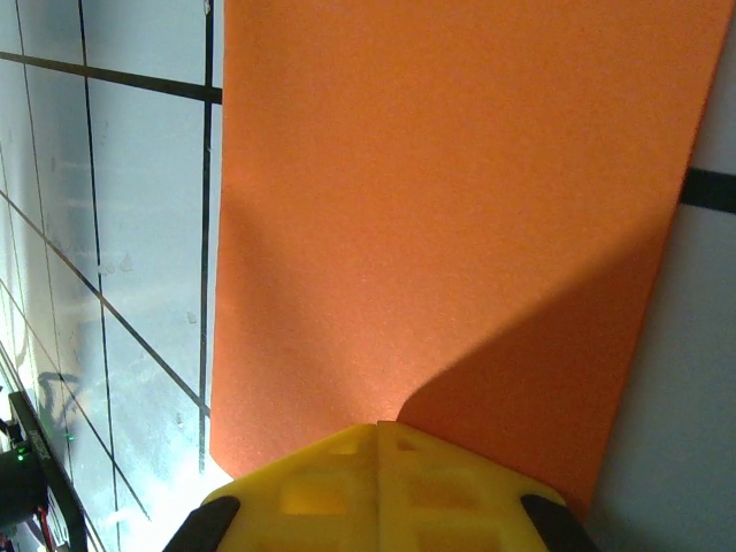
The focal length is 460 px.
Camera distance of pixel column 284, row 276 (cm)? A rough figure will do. about 11 cm
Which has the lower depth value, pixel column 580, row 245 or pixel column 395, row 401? pixel column 580, row 245
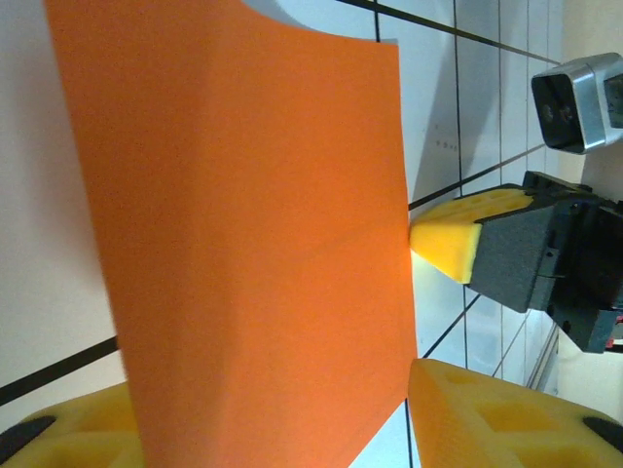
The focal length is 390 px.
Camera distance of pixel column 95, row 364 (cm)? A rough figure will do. about 10 cm
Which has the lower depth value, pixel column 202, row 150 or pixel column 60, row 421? pixel column 60, row 421
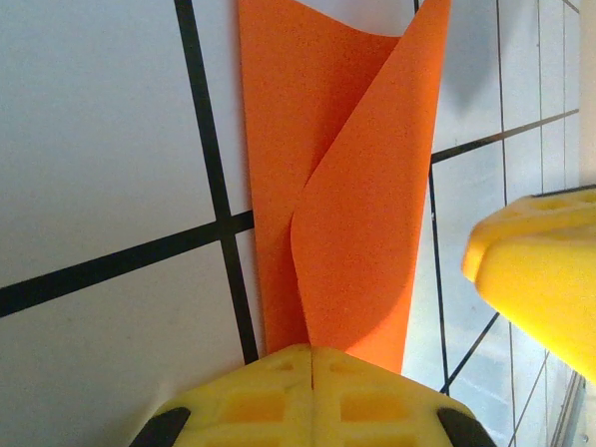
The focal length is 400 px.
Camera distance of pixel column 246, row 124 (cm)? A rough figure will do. about 9 cm
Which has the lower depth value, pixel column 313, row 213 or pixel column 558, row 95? pixel column 313, row 213
